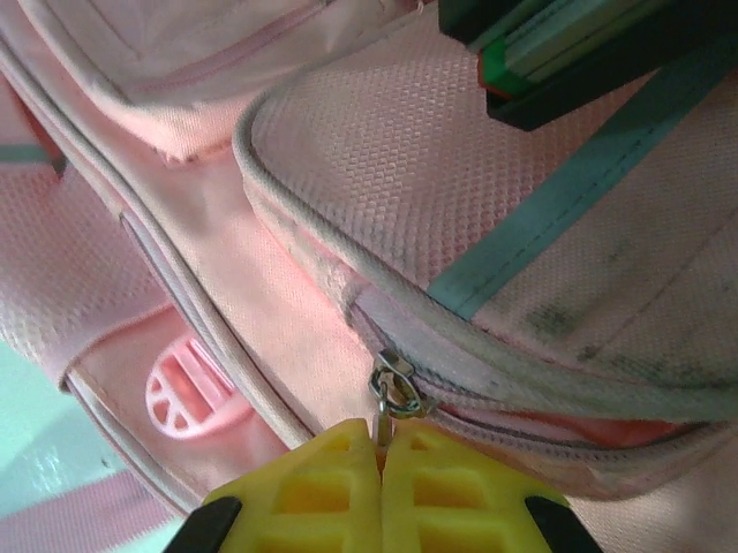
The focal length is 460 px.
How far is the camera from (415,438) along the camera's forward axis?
81mm

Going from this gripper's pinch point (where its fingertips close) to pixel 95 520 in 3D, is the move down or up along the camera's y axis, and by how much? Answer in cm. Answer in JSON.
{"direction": "down", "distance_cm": 5.0}

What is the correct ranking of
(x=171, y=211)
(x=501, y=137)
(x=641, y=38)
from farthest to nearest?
(x=171, y=211) > (x=501, y=137) > (x=641, y=38)

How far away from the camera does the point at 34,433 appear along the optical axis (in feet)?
0.566

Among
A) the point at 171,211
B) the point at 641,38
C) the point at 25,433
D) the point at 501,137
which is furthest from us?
the point at 25,433

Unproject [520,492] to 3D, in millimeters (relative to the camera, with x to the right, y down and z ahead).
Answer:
(21, 29, 63)

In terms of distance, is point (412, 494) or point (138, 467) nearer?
point (412, 494)

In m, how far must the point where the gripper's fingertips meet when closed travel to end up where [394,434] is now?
0.012

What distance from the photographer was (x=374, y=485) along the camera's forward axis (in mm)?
66

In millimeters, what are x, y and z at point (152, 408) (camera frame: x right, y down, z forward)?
(-66, 39, 139)

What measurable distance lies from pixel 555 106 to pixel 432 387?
0.049 meters

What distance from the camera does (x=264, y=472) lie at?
0.231 ft

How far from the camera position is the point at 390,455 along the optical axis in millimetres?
74

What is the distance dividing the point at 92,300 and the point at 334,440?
108 mm

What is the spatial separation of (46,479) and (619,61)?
0.211 metres

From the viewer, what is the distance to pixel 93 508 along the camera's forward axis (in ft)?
0.530

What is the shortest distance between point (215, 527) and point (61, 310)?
0.394ft

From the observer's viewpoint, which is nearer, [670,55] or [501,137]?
[670,55]

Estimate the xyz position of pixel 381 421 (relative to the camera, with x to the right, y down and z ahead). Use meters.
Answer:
(0.002, 0.025, 0.083)

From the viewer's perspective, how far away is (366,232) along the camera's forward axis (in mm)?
85

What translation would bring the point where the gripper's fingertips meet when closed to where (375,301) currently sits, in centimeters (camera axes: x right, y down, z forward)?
(-0.1, -3.1, -1.0)

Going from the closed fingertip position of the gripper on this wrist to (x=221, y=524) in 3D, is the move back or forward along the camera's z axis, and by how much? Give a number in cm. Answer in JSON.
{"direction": "back", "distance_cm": 3.6}

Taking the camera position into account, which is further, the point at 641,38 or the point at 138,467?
the point at 138,467

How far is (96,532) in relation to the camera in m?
0.158

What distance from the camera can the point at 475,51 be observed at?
0.210 feet
